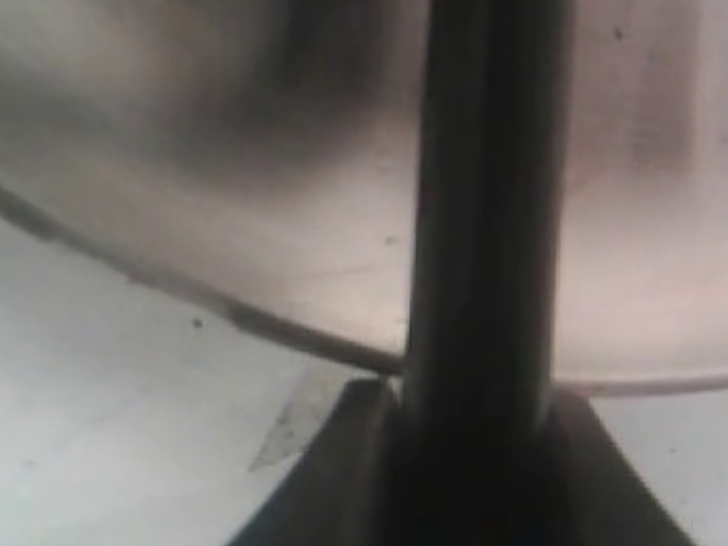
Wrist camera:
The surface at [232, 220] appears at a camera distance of 4.8 in.
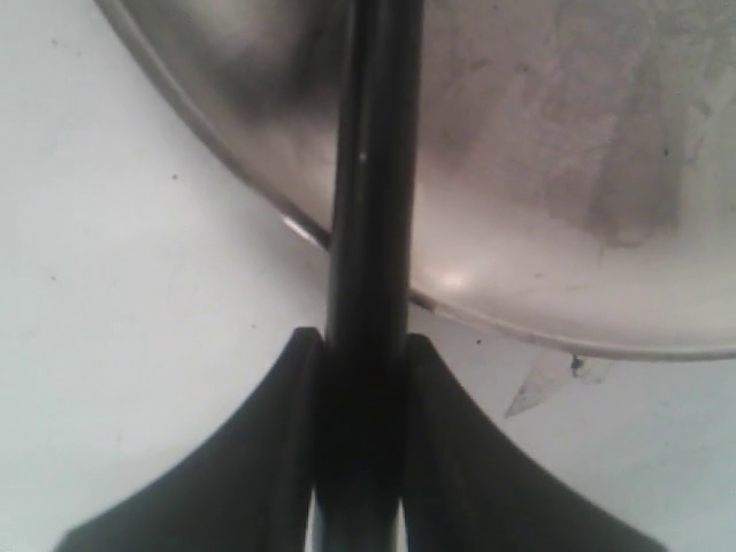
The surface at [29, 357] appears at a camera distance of 5.5 in.
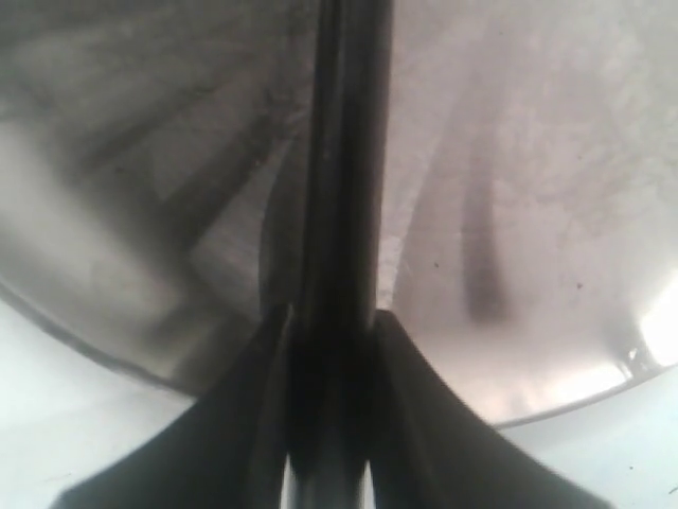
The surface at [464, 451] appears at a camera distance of 2.9 in.
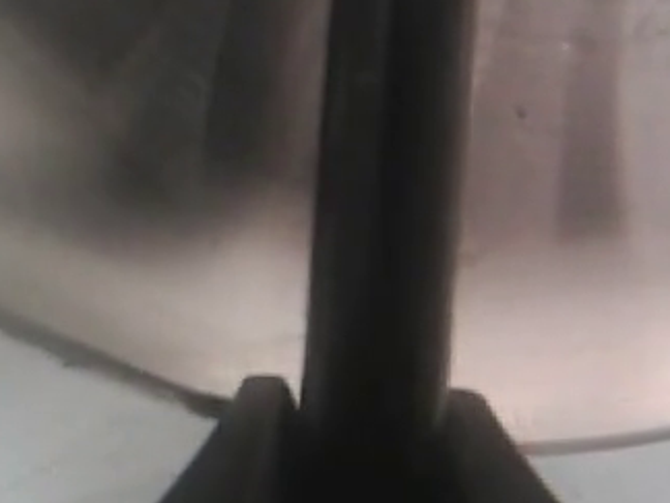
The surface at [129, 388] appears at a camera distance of 5.4 in.
